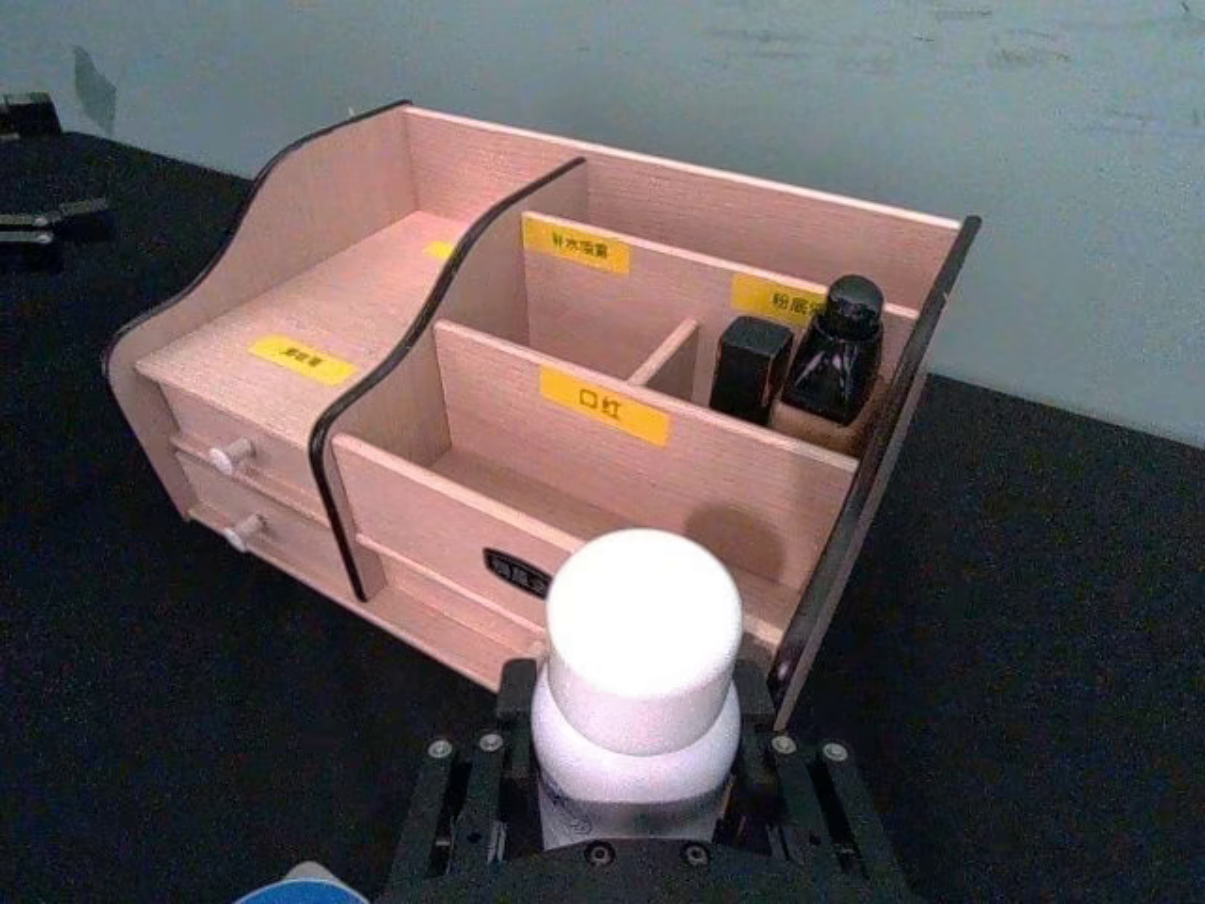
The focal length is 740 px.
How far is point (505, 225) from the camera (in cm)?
29.3
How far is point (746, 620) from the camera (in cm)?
19.3
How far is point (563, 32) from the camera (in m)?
0.43
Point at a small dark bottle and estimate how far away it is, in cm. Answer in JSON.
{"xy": [835, 368], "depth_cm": 22.4}
